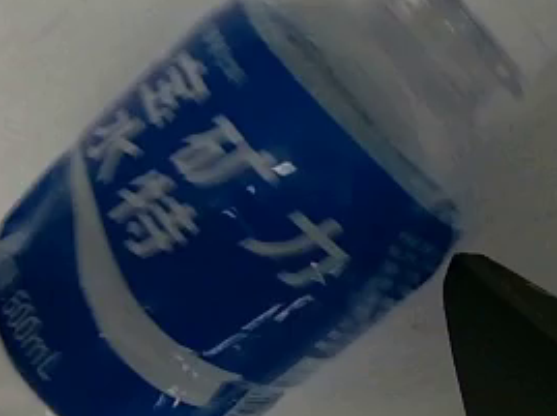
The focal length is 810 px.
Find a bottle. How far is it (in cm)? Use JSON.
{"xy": [261, 195], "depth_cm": 12.6}
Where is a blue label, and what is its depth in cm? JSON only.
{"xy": [216, 241], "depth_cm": 13.0}
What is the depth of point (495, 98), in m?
0.166
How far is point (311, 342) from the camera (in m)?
0.137
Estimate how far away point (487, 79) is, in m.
0.165
